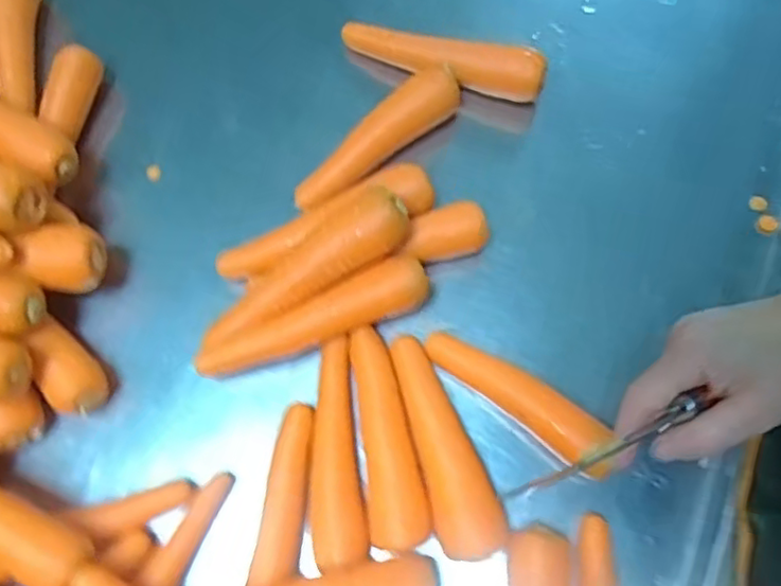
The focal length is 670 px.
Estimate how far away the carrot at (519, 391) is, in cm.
49.4
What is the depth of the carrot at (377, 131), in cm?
56.3
